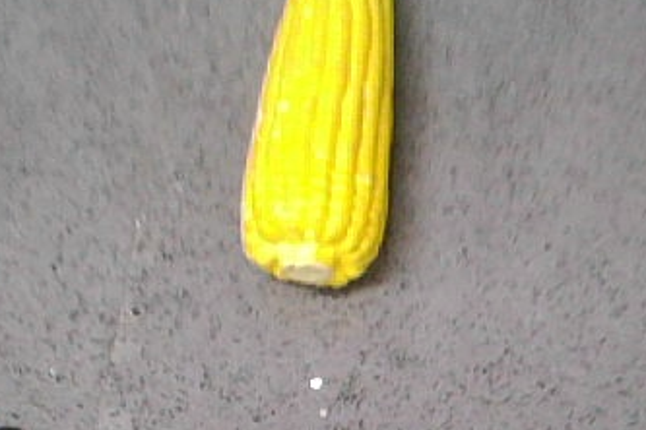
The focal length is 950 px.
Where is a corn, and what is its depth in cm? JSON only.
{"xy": [319, 155], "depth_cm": 32.7}
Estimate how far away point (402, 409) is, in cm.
32.3
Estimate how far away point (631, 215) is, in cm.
36.0
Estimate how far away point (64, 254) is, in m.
0.362
